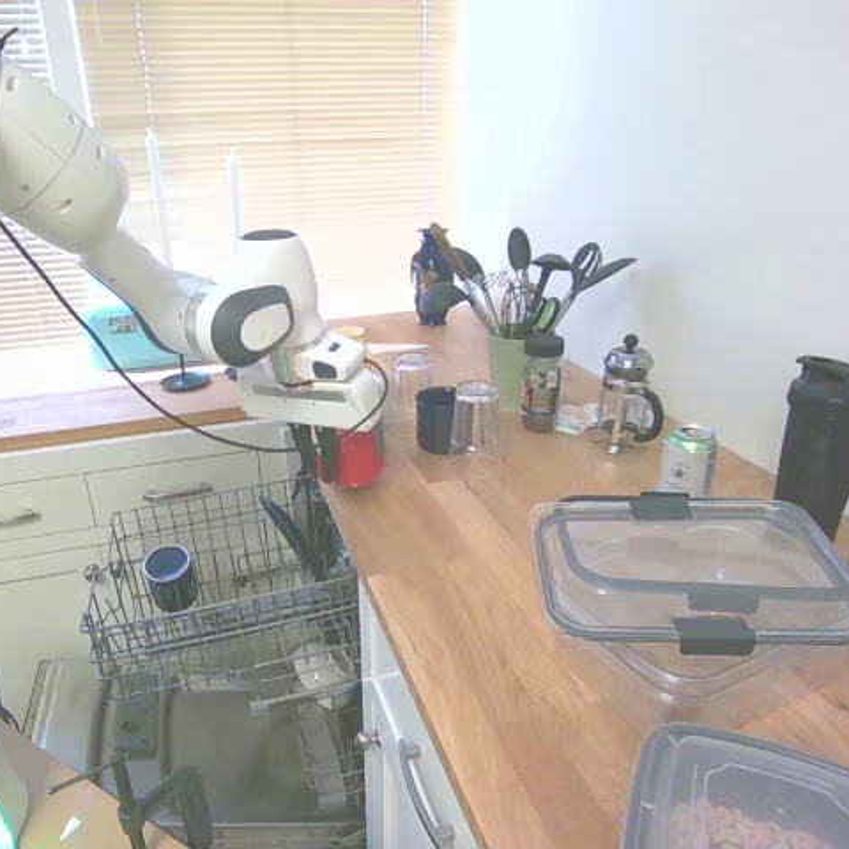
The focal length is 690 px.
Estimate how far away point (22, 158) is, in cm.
55.2
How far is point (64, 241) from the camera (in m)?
0.618
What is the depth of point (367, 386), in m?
0.854
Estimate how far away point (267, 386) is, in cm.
92.0
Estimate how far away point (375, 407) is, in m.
0.871
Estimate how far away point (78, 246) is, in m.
0.627
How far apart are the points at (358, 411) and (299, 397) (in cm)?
8.4
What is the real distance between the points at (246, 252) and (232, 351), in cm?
11.7
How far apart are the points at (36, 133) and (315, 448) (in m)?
0.527
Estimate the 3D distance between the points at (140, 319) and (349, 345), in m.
0.253
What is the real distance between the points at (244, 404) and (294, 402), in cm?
8.4
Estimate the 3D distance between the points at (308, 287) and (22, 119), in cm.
35.7
